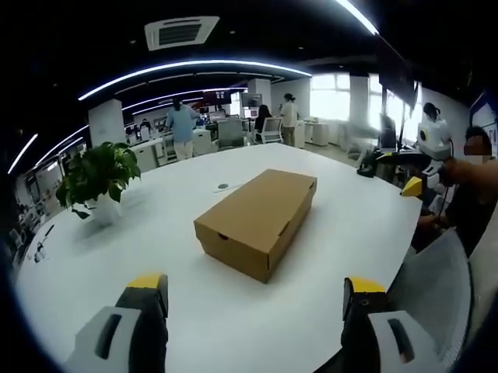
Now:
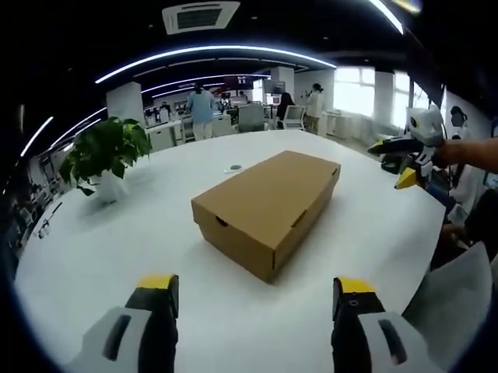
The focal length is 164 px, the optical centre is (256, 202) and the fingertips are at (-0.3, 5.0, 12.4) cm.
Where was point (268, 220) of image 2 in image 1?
[260, 232]
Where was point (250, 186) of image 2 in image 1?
[242, 205]
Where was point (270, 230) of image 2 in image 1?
[262, 238]
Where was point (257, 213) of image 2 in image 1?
[250, 227]
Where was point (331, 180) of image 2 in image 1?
[309, 193]
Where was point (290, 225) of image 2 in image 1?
[278, 234]
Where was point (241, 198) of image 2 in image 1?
[236, 217]
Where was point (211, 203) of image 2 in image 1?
[211, 222]
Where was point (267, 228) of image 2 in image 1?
[260, 237]
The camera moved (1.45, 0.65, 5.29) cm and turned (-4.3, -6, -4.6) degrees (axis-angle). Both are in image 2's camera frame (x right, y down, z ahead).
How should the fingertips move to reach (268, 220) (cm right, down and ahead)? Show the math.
Match in image 1: (260, 232)
Lens distortion: small
Corrected for the turn = (260, 232) rotated by (4.3, 6, 4.6) degrees = (275, 221)
Disparity in x = 275 - 268 = 7 px, too small to triangulate
Estimated depth ≈ 20.0 cm
Right of the camera = (x - centre x) * depth / focal length = (268 - 256) * 20.0 / 164 = 1.5 cm
Down from the camera = (y - centre y) * depth / focal length = (220 - 202) * 20.0 / 164 = 2.2 cm
From the fingertips = (right, down, depth) - fingertips = (1.5, 2.2, 20.0) - (-0.3, 5.0, 12.4) = (1.8, -2.8, 7.6) cm
Would the fingertips close on that exact spot? no
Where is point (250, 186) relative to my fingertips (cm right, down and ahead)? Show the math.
Match in image 1: (242, 205)
Lens distortion: small
Corrected for the turn = (242, 205) rotated by (4.3, 6, 4.6) degrees = (259, 192)
Disparity in x = 259 - 250 = 9 px, too small to triangulate
Estimated depth ≈ 27.1 cm
Right of the camera = (x - centre x) * depth / focal length = (250 - 256) * 27.1 / 164 = -1.0 cm
Down from the camera = (y - centre y) * depth / focal length = (186 - 202) * 27.1 / 164 = -2.6 cm
From the fingertips = (right, down, depth) - fingertips = (-1.0, -2.6, 27.1) - (-0.3, 5.0, 12.4) = (-0.7, -7.6, 14.7) cm
Would the fingertips close on that exact spot? no
